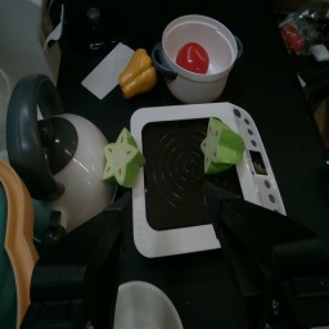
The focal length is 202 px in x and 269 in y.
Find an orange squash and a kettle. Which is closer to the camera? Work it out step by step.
Orange squash: at (139, 75), depth ≈ 31.2 cm
Kettle: at (52, 142), depth ≈ 19.8 cm
Compare the depths: 19.8 < 31.2
Answer: kettle
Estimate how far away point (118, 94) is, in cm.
33.7
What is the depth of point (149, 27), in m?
0.41
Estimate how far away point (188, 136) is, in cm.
26.5
